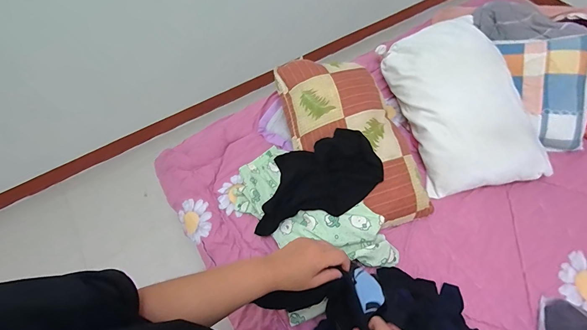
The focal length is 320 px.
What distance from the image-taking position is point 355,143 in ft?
2.86

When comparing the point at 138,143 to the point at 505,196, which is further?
the point at 138,143

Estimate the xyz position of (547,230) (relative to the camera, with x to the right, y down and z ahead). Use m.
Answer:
(0.721, 0.188, 0.897)

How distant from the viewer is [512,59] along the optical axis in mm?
1029

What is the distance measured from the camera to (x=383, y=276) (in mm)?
822

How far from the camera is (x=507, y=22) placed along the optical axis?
1.12 meters

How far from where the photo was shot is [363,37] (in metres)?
2.03

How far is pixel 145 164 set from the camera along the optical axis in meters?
1.60

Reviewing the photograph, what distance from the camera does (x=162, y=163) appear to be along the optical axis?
1049 mm

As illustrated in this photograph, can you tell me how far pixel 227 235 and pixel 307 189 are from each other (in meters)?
0.27

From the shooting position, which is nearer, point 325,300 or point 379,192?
point 325,300

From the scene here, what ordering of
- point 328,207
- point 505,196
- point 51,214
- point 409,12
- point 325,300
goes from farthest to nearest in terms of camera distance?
point 409,12 > point 51,214 > point 505,196 > point 328,207 > point 325,300

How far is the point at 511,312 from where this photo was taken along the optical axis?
2.607 ft

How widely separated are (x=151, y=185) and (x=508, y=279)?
57.62 inches

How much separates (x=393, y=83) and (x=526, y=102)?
0.42m

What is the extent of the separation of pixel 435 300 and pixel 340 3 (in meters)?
1.57

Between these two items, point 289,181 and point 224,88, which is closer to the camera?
point 289,181

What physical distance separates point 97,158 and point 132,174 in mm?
214

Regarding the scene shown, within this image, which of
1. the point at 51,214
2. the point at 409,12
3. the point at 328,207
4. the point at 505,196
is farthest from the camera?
the point at 409,12

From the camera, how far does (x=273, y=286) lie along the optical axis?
0.44 metres

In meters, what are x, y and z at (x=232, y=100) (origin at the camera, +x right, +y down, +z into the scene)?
(-0.352, -0.372, 1.811)

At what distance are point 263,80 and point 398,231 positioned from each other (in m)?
1.27

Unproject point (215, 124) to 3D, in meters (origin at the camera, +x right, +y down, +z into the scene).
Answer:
(-0.275, -0.144, 1.109)
